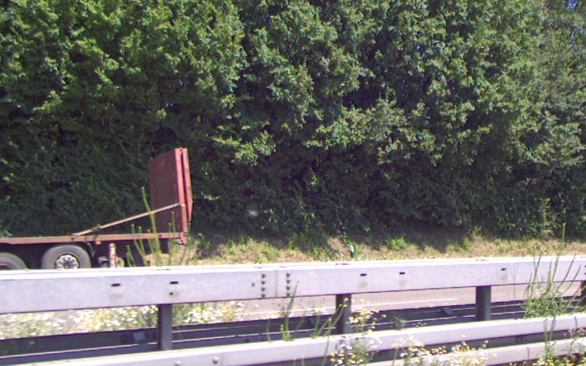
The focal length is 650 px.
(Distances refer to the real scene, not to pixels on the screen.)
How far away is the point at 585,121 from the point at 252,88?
1977cm

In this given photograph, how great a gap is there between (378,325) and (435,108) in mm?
26711

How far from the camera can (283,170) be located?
30775 millimetres

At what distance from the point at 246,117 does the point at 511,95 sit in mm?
13112

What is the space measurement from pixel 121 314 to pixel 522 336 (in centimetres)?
297

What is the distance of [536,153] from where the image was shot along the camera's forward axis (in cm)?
3437

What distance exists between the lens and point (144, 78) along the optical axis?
24.5 m

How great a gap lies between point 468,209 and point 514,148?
13.2 ft

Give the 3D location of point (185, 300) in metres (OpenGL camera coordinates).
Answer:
(-0.61, -0.65, -3.73)

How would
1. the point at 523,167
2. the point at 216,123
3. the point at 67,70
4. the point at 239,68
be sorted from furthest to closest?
the point at 523,167
the point at 216,123
the point at 239,68
the point at 67,70

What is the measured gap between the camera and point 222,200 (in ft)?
57.2

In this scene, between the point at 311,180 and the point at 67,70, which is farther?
the point at 311,180

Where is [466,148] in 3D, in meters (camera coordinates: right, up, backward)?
(9.72, 1.83, -36.29)

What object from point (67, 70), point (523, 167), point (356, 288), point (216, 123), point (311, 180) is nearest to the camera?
point (356, 288)

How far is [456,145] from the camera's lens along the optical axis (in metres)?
32.9

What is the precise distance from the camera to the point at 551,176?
3781cm

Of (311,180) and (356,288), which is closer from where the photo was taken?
(356,288)

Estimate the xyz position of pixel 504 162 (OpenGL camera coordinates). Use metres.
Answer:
(11.41, 1.08, -34.86)

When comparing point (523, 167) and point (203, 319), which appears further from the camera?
point (523, 167)

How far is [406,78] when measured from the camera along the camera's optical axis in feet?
100

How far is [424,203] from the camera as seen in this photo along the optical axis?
33207 millimetres

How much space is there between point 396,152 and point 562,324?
24.9 meters

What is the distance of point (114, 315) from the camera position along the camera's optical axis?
451 centimetres
